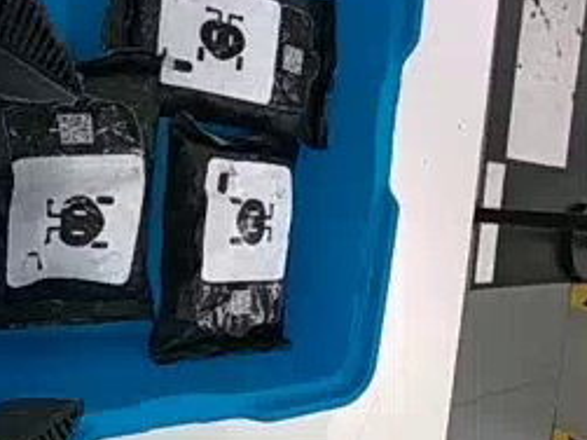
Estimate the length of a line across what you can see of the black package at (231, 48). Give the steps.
Physical size: about 12.8 cm
Opposite edges: (108, 20), (334, 72)
Apparent size = sqrt((334 - 108)^2 + (72 - 20)^2) = 232 px
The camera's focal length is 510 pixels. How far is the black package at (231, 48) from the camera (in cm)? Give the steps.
Depth = focal length * physical size / apparent size = 510 * 12.8 / 232 = 28.1 cm
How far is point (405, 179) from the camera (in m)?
0.393
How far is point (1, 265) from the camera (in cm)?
21.6
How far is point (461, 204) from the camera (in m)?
0.436
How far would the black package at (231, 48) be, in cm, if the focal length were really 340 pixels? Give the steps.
Depth = focal length * physical size / apparent size = 340 * 12.8 / 232 = 18.8 cm
